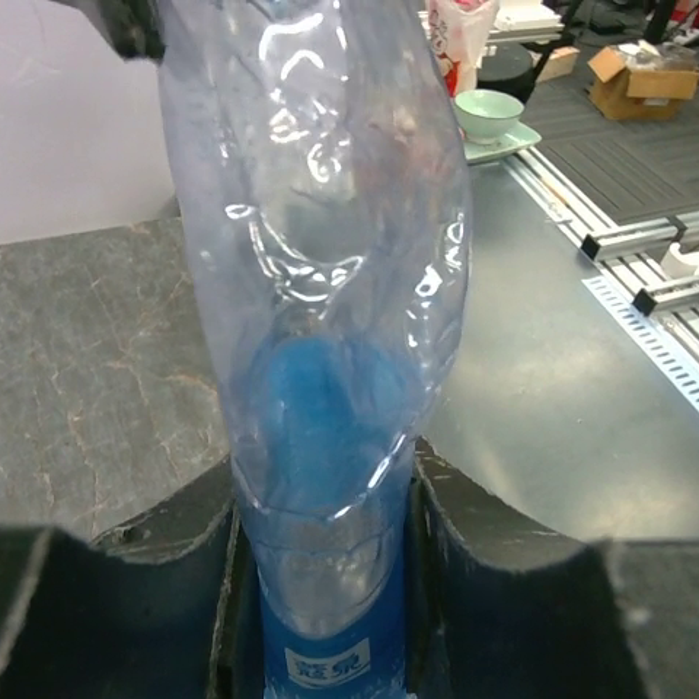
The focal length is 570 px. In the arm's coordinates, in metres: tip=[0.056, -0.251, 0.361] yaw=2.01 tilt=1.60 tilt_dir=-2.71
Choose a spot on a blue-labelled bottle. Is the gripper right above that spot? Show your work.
Blue-labelled bottle: pixel (312, 134)
Spot straight below the gripper: (335, 423)
Gap right in the image ≈ -0.003 m
Gap up in the image ≈ -0.016 m (measured parallel to the ground, though from here the point appears above the landing spot)
Image right, in the arm's axes = (cos(yaw), sin(yaw)) = (cos(2.01), sin(2.01)) = (-0.425, 0.905)
Image up, in the arm's axes = (-sin(yaw), cos(yaw)) = (-0.905, -0.425)
Move = gap right × image right + gap up × image up = -0.003 × (-0.425, 0.905) + (-0.016) × (-0.905, -0.425) = (0.016, 0.004) m
Target = tip + move = (0.056, -0.251) + (0.016, 0.004) = (0.072, -0.247) m
Distance to move = √(0.016² + 0.004²) = 0.016 m
Lined up (within 0.02 m)? 0.016 < 0.02, so yes
